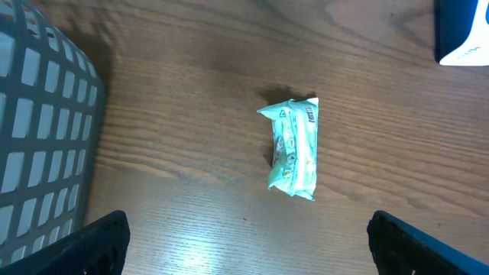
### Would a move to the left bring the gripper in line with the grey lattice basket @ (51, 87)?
yes

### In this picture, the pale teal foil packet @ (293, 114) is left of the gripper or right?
right

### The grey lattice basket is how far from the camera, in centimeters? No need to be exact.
19

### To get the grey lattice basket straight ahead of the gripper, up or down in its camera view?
up

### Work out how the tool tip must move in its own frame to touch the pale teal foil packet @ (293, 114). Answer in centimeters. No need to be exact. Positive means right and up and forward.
[5, -3, 20]

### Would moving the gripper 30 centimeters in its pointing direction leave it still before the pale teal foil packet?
no

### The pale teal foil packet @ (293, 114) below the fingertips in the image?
no

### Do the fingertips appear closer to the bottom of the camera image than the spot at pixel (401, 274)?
no

